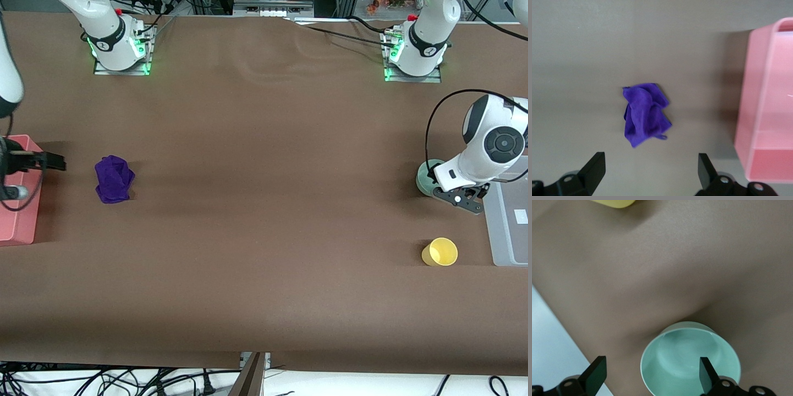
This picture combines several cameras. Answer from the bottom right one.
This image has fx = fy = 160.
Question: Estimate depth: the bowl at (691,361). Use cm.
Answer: Maybe 22.9 centimeters.

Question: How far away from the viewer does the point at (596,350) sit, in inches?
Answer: About 9.7 inches from the camera.

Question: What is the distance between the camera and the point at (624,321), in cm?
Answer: 22.4 centimeters, roughly.

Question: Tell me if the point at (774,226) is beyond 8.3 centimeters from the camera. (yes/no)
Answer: yes

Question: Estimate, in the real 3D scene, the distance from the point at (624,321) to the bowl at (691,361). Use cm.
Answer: They're about 11.2 centimeters apart.

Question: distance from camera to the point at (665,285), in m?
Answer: Maybe 0.202 meters.

